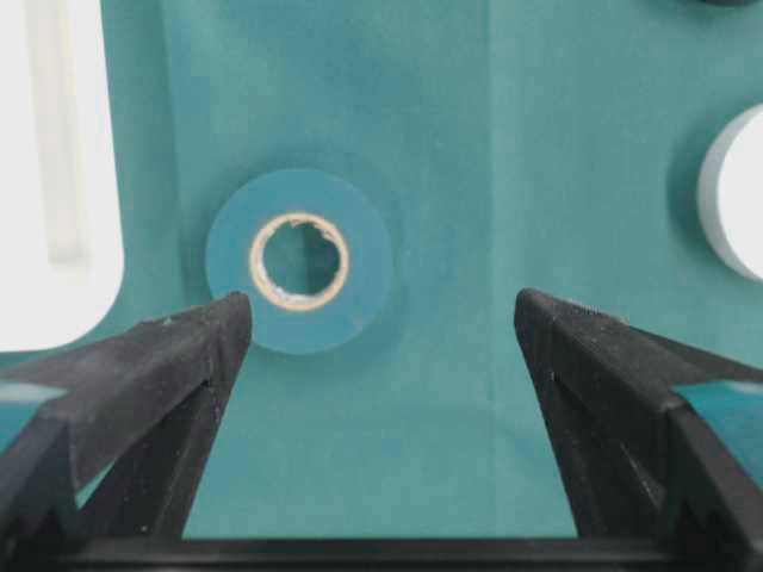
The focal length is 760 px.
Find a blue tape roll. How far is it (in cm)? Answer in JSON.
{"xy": [274, 196], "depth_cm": 28.8}
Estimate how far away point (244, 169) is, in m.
0.303
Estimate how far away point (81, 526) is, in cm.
9.9
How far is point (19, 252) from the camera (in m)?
0.303
